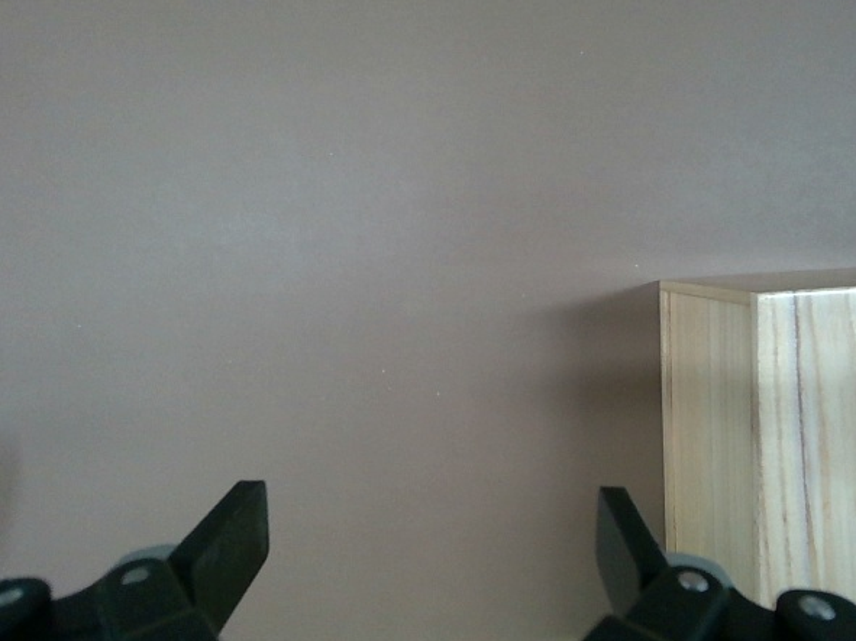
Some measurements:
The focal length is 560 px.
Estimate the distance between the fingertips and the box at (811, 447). 36.9cm
